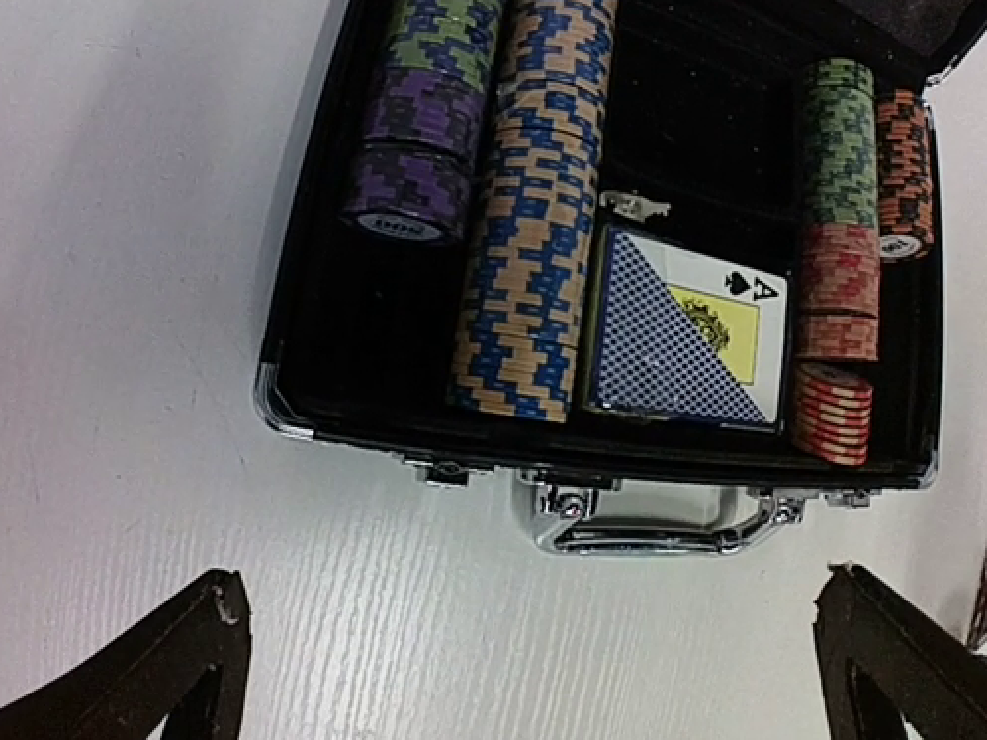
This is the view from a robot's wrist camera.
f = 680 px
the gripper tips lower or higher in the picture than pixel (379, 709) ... higher
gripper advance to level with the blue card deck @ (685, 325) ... 15.1 centimetres
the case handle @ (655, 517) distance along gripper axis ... 13.0 centimetres
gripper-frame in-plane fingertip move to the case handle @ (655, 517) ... 4.8 centimetres to the right, then 11.3 centimetres down
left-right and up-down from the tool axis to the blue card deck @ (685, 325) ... 5.5 centimetres to the right, then 3.4 centimetres down
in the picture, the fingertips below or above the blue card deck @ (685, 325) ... below
